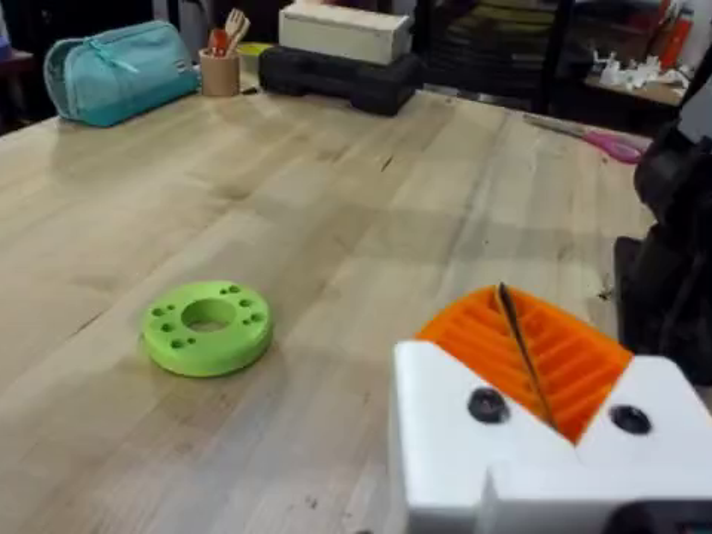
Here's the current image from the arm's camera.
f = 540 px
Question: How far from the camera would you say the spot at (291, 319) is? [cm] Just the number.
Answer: 42.7

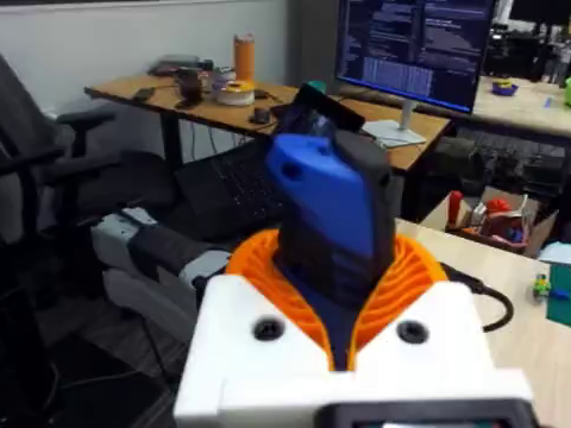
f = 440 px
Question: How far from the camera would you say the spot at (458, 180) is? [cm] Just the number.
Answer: 260.0

